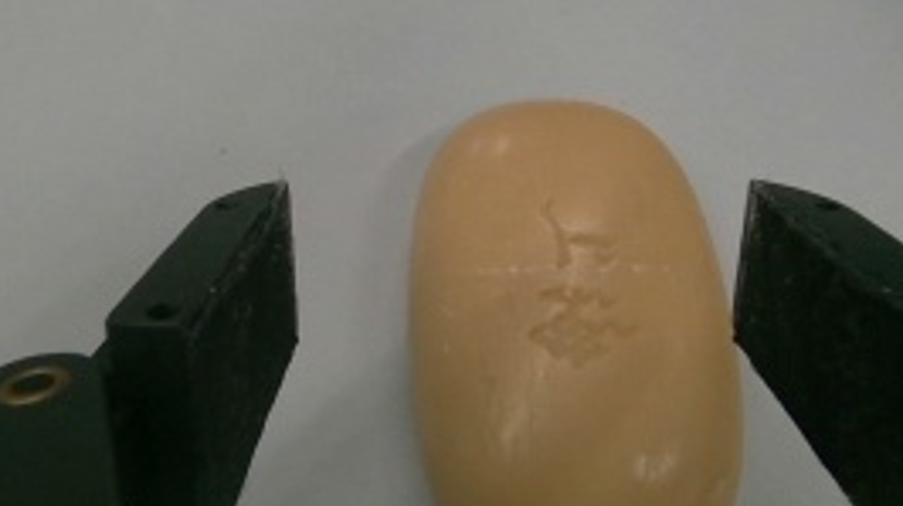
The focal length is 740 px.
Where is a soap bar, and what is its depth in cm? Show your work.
Location: (578, 344)
Endpoints: (413, 355), (728, 337)
Size in pixels = sqrt((728 - 413)^2 + (355 - 337)^2) = 316 px
Real size: about 5.4 cm
Distance = focal length * real size / size in pixels = 740 * 5.4 / 316 = 12.6 cm
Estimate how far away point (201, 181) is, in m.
0.165
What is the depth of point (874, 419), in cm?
7.4
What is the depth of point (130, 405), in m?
0.069
